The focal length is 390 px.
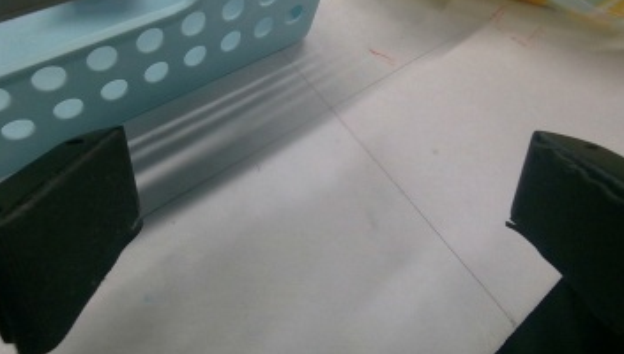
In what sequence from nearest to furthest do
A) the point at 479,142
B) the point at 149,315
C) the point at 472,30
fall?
the point at 149,315, the point at 479,142, the point at 472,30

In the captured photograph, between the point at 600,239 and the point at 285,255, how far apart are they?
0.295 ft

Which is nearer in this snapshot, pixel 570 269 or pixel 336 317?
pixel 570 269

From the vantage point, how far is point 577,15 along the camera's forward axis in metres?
0.23

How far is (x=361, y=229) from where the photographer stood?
143mm

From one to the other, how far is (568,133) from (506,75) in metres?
0.04

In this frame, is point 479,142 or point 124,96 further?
point 479,142

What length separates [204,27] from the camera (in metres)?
0.12

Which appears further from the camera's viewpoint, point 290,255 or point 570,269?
point 290,255

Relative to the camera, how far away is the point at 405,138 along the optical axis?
16.5 cm

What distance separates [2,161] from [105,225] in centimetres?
7.6

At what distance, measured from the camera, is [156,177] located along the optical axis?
0.14 m

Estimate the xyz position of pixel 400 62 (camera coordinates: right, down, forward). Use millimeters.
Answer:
(42, -54, 184)

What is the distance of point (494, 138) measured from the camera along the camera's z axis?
0.572ft

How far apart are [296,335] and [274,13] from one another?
4.52 inches

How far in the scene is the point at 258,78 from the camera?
0.538ft

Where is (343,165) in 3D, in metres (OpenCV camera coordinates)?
(0.012, -0.005, 0.154)

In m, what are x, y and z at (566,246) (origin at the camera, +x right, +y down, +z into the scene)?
(0.050, 0.014, 0.076)

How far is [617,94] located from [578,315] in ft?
0.42

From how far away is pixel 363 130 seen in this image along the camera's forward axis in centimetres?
16.3

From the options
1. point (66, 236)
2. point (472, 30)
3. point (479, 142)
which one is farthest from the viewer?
point (472, 30)

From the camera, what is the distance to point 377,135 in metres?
0.16

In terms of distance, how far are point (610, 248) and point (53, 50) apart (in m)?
0.13
